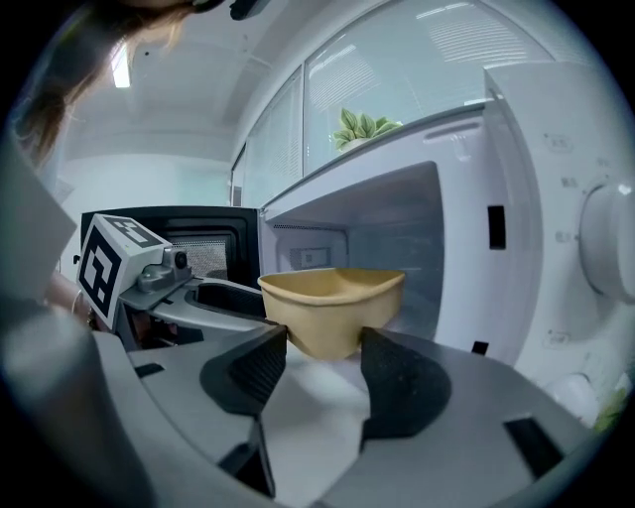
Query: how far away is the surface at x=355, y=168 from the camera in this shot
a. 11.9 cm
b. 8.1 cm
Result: a
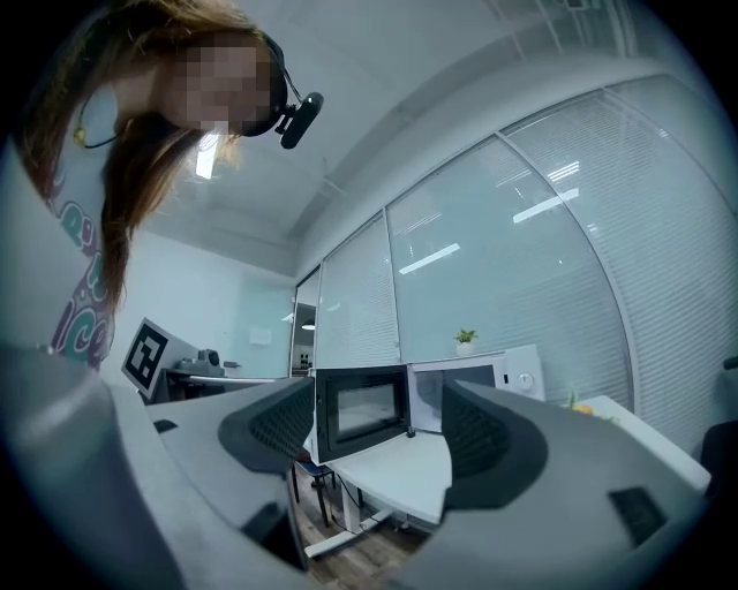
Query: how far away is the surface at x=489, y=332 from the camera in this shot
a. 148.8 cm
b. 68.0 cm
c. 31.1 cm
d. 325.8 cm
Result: b
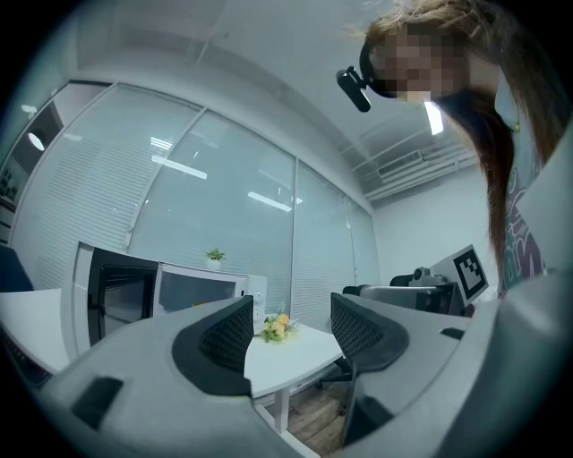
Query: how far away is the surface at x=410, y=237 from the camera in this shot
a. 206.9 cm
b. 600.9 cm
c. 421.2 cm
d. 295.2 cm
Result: a
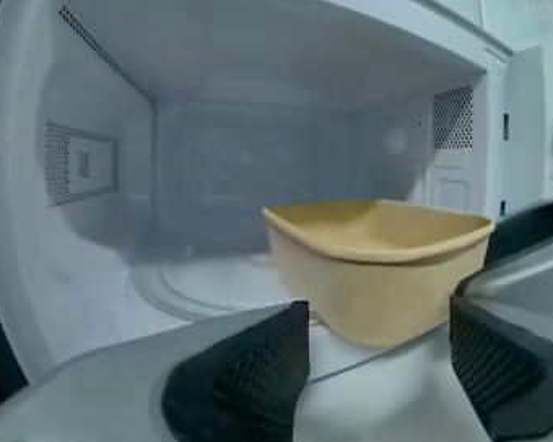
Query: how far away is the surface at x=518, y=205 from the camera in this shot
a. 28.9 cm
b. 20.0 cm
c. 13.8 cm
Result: c
